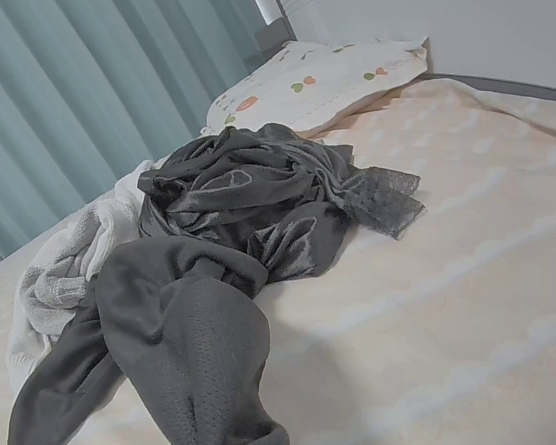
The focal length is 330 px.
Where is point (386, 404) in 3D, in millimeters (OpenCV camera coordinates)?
(62, 94, 163)

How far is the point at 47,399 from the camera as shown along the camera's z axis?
0.23 metres

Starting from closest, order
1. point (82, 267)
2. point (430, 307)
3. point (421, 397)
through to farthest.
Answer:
point (421, 397)
point (430, 307)
point (82, 267)

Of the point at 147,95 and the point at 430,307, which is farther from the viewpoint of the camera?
the point at 147,95

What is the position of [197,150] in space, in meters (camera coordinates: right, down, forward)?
(-0.080, -0.075, 0.340)

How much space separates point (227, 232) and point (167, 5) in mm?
1450

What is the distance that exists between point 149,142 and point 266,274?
1.40 metres

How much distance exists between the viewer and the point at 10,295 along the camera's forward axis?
2.067ft

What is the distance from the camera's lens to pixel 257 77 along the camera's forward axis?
3.259 feet

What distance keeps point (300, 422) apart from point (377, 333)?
75mm

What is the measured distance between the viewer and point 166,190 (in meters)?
0.29

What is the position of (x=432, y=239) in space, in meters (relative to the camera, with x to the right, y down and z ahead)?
(0.126, 0.011, 0.271)

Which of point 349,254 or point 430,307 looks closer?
point 430,307

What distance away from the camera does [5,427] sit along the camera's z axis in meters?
0.23

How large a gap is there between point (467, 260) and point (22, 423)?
1.291 ft

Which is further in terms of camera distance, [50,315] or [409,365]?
[50,315]

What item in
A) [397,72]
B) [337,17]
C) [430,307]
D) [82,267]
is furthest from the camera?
[337,17]

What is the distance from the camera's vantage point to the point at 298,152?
0.36 metres

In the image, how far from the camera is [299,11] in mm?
987

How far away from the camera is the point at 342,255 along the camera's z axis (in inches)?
11.64

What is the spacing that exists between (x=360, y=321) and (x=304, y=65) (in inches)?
23.46

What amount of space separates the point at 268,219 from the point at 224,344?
193 millimetres

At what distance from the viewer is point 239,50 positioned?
58.65 inches
